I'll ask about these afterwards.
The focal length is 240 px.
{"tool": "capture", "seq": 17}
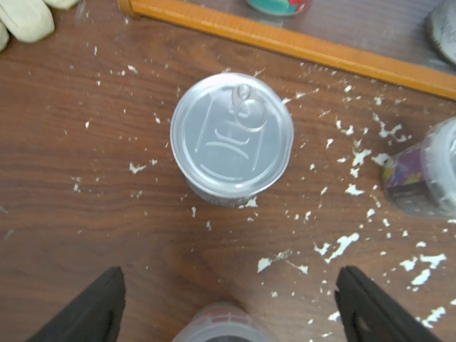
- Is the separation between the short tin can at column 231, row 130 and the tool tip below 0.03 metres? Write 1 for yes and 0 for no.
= 0
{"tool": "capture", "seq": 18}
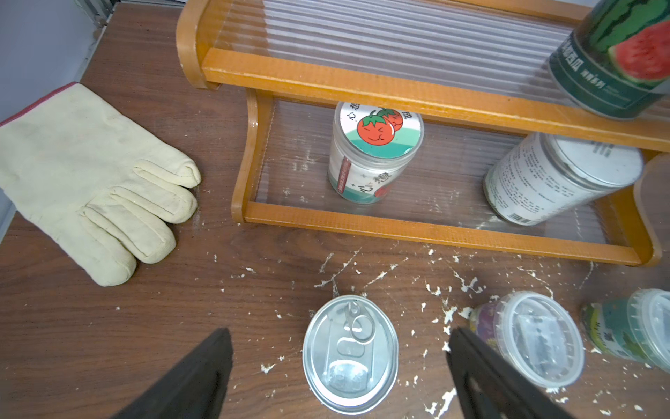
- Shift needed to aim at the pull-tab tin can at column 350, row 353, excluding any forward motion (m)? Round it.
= right: 0.01, down: 0.09
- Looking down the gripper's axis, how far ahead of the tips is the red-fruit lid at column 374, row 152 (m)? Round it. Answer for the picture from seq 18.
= 0.14
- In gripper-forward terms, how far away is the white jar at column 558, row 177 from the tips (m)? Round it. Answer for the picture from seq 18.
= 0.14
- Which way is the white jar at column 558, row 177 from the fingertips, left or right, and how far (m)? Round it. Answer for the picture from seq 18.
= right: 0.21
